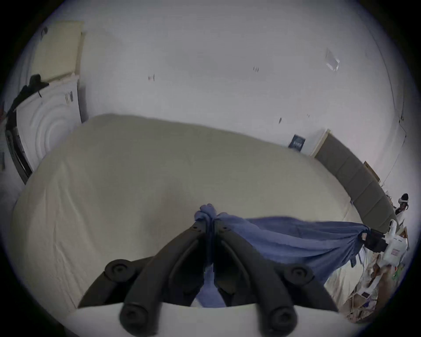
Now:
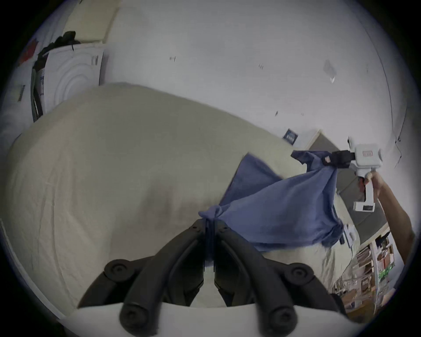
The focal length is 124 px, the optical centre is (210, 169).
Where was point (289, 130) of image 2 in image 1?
[295, 136]
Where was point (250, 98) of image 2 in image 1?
[248, 109]
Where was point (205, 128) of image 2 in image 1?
[197, 173]
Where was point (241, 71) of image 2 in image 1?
[233, 80]
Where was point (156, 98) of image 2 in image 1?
[140, 133]
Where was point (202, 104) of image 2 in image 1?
[194, 127]
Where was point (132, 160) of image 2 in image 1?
[120, 252]
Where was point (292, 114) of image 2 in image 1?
[297, 119]
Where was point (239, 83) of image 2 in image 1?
[233, 94]
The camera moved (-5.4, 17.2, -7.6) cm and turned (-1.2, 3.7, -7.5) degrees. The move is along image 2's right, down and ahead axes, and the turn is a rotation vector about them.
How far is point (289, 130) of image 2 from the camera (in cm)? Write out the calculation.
Same point in image 1: (295, 136)
Lens distortion: too large to triangulate
Depth by eye ~ 106.4 cm
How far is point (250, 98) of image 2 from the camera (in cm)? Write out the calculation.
Same point in image 1: (248, 109)
Lens distortion: too large to triangulate
Depth by eye ~ 88.0 cm
